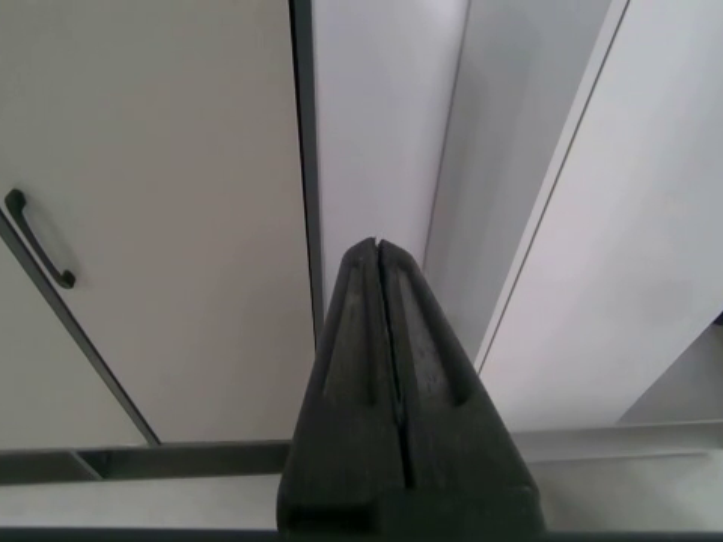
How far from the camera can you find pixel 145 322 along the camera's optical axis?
19.68 inches

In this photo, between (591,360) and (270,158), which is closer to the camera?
(270,158)

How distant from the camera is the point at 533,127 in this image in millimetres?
416

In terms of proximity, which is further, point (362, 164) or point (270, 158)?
point (362, 164)

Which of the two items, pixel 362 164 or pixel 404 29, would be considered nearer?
pixel 404 29

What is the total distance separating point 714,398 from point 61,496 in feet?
3.759

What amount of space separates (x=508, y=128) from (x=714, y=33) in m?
0.179

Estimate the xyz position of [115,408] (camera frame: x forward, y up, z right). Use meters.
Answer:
(0.643, -0.185, -0.331)

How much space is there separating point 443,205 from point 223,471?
1.964 ft

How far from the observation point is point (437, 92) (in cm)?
65.8

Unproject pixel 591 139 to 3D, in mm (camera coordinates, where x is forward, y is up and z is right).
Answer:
(368, 96, 166)

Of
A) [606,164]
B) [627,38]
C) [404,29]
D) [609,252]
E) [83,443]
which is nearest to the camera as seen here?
[627,38]

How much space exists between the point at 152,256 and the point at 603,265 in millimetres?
420

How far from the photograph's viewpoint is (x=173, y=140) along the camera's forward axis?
1.118 ft

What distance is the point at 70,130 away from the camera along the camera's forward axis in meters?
0.331

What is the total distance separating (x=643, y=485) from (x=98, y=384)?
92.5 cm

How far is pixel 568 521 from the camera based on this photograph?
0.856m

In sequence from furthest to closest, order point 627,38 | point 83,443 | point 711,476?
1. point 711,476
2. point 83,443
3. point 627,38

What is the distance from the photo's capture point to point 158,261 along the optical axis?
432mm

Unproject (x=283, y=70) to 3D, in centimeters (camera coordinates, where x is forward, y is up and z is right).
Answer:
(30.6, 12.5, -4.9)

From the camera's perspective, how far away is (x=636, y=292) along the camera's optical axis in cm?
52.9

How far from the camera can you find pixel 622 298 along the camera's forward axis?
537 mm

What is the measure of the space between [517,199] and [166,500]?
30.58 inches
